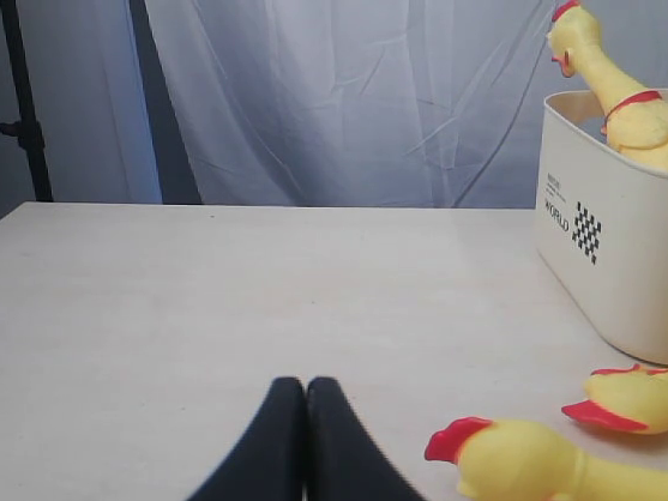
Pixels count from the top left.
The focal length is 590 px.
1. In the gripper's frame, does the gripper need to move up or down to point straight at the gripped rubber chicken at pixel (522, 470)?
down
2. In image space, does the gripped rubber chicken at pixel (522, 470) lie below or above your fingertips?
below
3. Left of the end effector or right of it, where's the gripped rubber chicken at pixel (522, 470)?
right
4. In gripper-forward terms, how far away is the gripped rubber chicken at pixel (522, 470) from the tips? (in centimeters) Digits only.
13.8
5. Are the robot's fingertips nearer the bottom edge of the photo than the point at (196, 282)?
yes
